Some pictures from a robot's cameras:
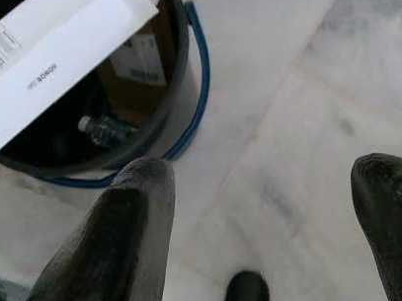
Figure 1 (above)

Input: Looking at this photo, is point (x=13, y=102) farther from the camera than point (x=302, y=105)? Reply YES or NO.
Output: NO
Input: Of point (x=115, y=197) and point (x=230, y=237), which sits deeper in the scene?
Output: point (x=230, y=237)
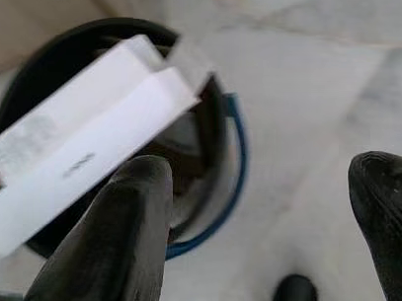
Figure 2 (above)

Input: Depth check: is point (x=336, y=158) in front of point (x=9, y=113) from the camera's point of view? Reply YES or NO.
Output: NO
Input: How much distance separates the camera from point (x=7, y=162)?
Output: 0.45 metres
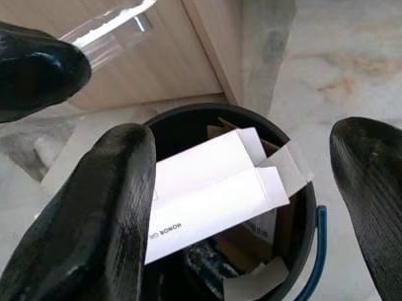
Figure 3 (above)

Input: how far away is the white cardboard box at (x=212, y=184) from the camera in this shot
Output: 0.50 metres
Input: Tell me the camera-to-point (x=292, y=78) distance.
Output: 0.85 metres
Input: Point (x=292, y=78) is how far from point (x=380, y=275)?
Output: 0.80 metres
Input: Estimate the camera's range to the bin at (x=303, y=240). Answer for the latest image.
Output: 0.49 metres
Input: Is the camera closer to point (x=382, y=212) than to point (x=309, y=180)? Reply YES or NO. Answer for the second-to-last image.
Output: YES
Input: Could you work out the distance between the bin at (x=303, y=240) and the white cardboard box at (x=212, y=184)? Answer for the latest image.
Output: 0.13 metres
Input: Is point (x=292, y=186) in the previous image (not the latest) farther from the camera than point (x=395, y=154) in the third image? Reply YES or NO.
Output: YES
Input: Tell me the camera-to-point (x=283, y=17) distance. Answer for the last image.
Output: 0.91 metres
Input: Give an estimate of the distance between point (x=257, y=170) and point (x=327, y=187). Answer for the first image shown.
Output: 0.12 metres
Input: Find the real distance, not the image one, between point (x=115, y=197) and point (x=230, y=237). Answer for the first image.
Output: 0.61 metres
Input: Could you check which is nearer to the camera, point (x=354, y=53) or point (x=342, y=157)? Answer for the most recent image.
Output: point (x=342, y=157)
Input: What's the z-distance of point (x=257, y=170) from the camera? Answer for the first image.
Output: 0.67 metres
